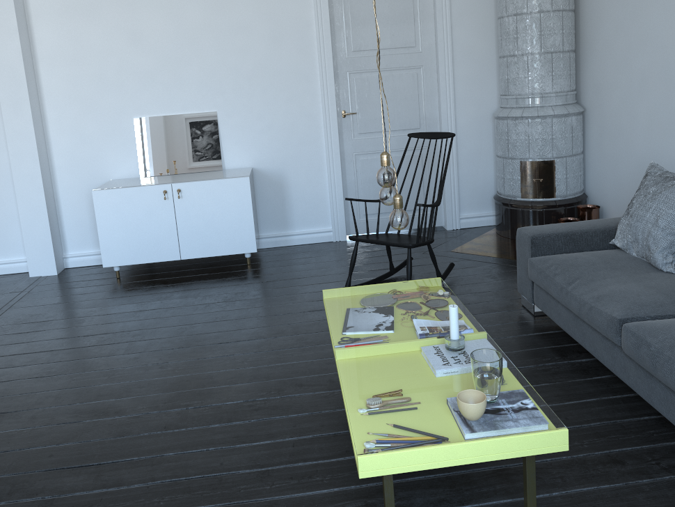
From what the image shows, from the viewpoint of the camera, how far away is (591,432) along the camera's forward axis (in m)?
2.46

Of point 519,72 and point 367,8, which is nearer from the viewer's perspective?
point 519,72

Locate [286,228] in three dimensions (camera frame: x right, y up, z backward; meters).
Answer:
(-0.46, 0.23, -5.48)

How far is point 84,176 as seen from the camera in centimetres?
519

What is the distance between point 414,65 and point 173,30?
2.07 meters

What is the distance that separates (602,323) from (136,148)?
3977 mm

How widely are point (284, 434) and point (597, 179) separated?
3496mm

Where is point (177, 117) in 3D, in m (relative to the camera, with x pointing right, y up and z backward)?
(-1.36, 1.15, -5.12)

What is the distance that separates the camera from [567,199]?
492 cm

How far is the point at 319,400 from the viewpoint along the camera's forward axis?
2.86m

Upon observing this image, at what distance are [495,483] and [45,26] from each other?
4732 millimetres

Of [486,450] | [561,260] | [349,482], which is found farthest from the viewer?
[561,260]

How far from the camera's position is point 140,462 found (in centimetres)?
253

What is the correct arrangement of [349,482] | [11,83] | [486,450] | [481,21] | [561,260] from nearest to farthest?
[486,450], [349,482], [561,260], [11,83], [481,21]

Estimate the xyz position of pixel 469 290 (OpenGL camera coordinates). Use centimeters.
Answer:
(87, -24, -407)

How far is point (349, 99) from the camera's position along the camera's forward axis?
5.28 meters

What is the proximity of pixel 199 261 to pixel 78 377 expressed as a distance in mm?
2051

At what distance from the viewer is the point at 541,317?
355 cm

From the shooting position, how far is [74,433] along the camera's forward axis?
9.09 feet

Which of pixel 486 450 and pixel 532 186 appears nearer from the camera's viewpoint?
pixel 486 450

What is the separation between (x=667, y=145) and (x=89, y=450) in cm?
373

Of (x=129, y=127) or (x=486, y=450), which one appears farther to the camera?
(x=129, y=127)

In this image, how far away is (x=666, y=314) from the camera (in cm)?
256
